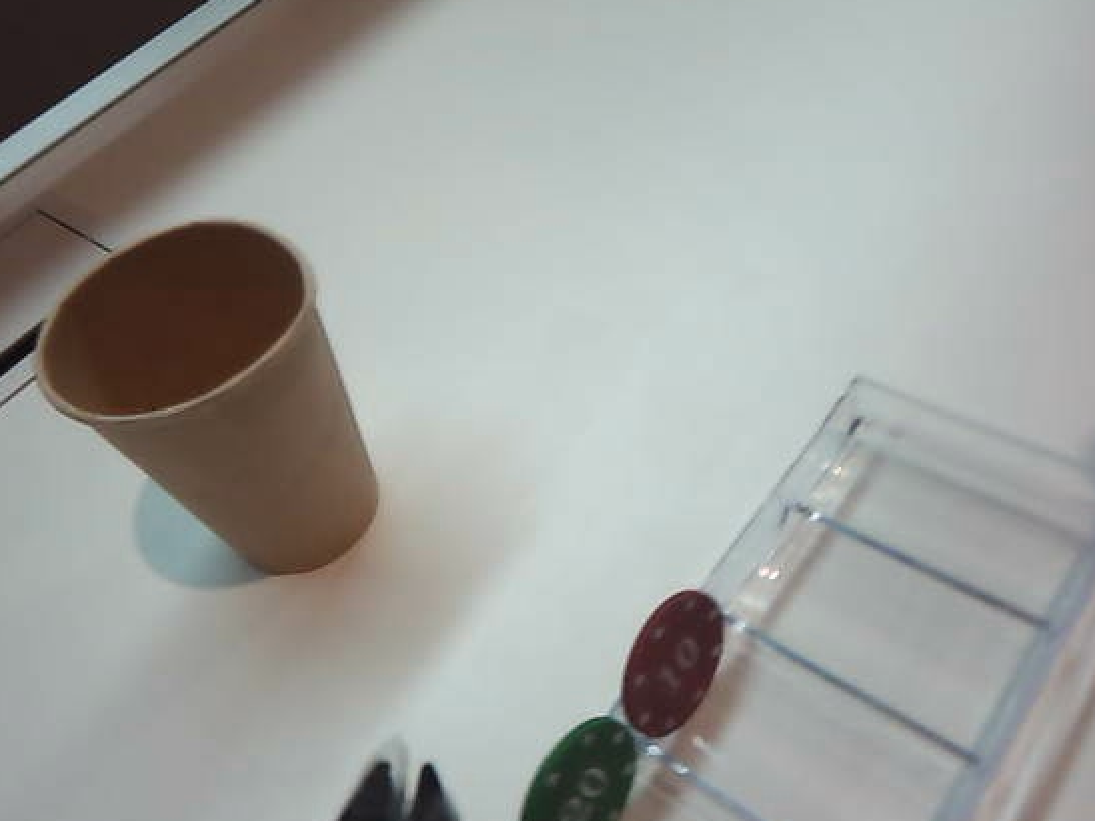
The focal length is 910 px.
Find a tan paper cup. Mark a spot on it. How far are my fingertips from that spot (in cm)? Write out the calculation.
Where the fingertips would meet: pixel (400, 801), depth ≈ 9.5 cm
Tan paper cup: pixel (223, 405), depth ≈ 21.9 cm
Ahead = object depth - fingertip depth = 21.9 - 9.5 = 12.4 cm
Right of the fingertips ≈ -5.5 cm
Down from the fingertips ≈ -4.5 cm
Straight-line distance = √(ahead² + right² + down²) = √(12.4² + (-5.5)² + (-4.5)²) = 14.3 cm
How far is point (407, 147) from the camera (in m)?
0.433
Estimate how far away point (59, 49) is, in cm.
47.0
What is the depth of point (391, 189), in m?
0.414
